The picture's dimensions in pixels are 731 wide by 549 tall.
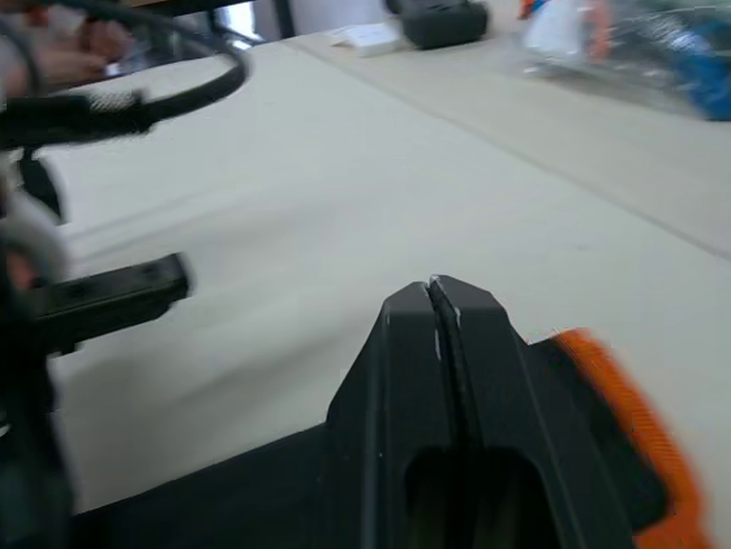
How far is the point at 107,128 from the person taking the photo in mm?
130

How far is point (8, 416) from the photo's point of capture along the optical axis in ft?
0.401

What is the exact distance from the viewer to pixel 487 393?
6.2 cm

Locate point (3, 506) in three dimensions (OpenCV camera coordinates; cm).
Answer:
(-7.8, 5.0, 11.2)

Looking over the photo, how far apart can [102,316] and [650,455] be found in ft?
0.499

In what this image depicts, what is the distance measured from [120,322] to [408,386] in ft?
0.390

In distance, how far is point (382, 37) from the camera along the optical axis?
0.562m

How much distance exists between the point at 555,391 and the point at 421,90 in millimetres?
415

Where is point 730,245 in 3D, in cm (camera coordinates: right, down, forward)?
(15.7, -1.2, 21.2)

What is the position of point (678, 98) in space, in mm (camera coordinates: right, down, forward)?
(215, -121, 336)

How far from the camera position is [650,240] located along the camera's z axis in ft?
0.730

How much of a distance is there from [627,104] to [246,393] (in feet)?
1.113

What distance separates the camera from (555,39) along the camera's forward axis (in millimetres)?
402

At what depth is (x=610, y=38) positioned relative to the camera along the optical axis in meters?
0.369

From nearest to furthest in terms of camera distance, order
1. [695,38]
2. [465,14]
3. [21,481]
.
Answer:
[21,481], [695,38], [465,14]

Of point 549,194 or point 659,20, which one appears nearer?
point 549,194

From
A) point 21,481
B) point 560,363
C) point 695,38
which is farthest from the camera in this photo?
point 695,38

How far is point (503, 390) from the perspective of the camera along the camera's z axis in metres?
0.062

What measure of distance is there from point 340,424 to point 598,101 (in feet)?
1.277

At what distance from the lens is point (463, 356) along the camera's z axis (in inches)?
2.64

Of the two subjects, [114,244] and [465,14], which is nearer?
[114,244]

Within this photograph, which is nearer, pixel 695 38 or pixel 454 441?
pixel 454 441

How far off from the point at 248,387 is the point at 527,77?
384mm
